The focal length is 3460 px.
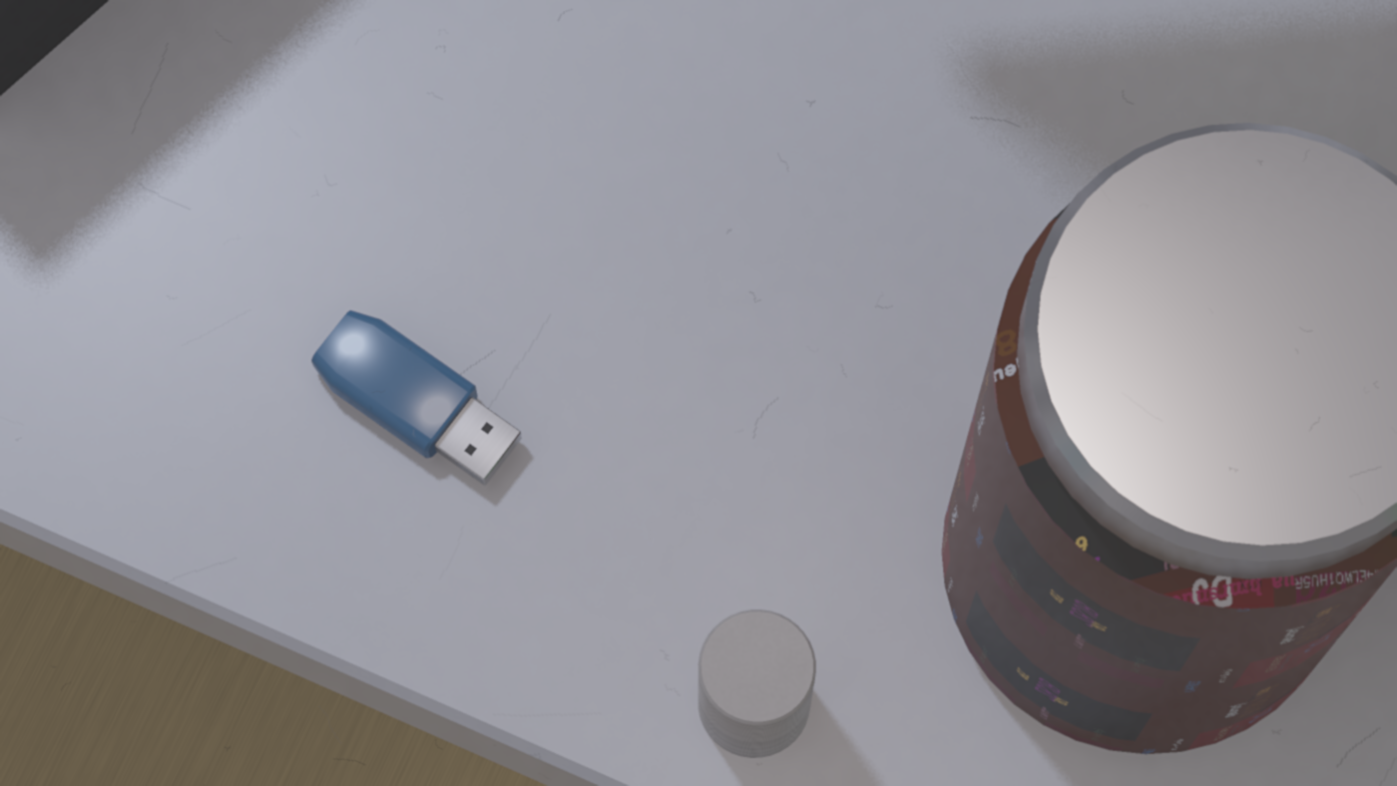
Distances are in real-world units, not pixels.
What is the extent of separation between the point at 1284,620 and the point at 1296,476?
35 millimetres

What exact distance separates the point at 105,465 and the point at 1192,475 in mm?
240

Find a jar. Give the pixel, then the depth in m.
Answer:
(1184, 440), 0.518 m

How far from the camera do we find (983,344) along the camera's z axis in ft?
2.207

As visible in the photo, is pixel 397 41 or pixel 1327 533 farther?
pixel 397 41

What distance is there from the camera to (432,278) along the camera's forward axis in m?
0.676

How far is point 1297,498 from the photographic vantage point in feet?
1.691

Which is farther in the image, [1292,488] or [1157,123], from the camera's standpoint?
[1157,123]

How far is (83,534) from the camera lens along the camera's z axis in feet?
2.169

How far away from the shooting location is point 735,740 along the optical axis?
2.086 ft

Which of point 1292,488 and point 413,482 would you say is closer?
point 1292,488

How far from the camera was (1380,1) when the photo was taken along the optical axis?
2.277 ft

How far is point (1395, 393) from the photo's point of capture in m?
0.520

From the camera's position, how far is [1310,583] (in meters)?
0.530

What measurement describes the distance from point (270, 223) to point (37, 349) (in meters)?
0.051

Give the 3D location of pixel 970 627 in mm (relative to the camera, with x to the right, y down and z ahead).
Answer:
(50, 43, 637)

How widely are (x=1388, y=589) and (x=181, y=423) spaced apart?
0.767 ft

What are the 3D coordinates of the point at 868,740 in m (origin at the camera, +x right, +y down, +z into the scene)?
(0.032, 0.065, 0.650)
